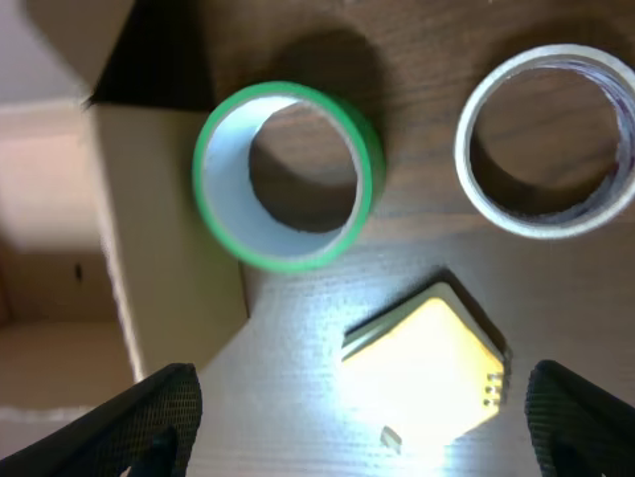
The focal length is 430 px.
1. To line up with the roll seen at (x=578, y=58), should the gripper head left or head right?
right
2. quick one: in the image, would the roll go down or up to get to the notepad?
down
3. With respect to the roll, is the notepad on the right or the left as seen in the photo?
left
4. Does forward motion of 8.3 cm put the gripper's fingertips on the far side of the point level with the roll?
no
